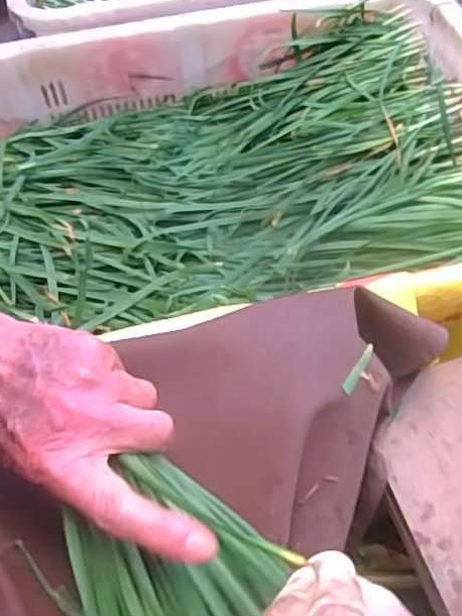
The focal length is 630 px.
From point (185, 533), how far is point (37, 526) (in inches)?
6.22

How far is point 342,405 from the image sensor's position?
416 mm

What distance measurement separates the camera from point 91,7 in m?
0.786

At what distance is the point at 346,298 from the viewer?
44.2 centimetres

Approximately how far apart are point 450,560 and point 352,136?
1.407 feet

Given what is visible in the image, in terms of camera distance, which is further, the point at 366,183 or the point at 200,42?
the point at 200,42

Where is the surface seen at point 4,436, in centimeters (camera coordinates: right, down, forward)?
(-11.2, 6.2, 32.2)

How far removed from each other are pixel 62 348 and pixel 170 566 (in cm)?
12.2

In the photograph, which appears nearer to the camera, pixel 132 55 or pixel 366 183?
pixel 366 183

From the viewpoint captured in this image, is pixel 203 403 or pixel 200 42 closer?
pixel 203 403

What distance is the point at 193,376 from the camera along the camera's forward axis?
1.373 feet

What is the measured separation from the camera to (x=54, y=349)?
337 millimetres

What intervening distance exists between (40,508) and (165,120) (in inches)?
21.17

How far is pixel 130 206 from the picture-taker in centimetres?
69.6

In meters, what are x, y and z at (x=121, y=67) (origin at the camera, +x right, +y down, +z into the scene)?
(-0.141, -0.312, 0.782)

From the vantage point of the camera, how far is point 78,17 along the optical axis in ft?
2.539

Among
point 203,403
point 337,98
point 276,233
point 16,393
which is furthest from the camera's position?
point 337,98

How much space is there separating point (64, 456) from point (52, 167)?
50.0 centimetres

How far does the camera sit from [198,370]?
1.378ft

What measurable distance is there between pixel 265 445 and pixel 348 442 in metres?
0.060

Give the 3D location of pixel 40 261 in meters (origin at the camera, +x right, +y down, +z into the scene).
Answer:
(-0.199, -0.051, 0.656)

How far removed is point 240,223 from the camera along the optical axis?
681mm

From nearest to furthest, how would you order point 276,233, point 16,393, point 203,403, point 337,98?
point 16,393, point 203,403, point 276,233, point 337,98
